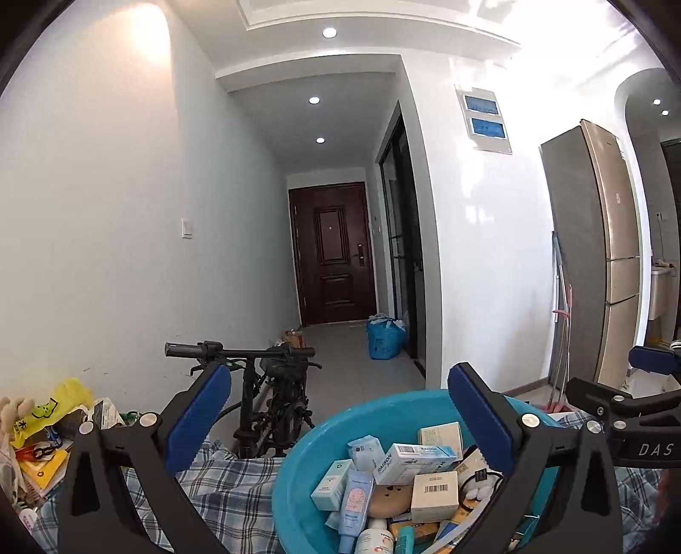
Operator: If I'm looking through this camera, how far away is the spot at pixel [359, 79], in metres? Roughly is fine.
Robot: 1.6 m
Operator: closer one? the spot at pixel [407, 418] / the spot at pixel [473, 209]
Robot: the spot at pixel [407, 418]
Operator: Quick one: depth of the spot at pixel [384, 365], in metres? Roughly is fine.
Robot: 2.5 m
